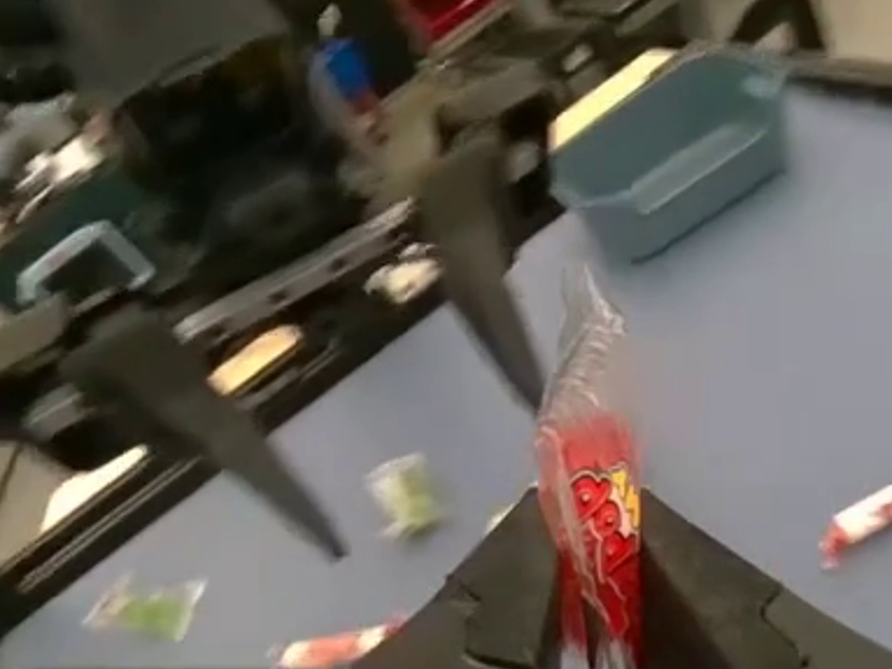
**Question:** the teal bin at 676,152, width
**Answer:** 15.3 cm

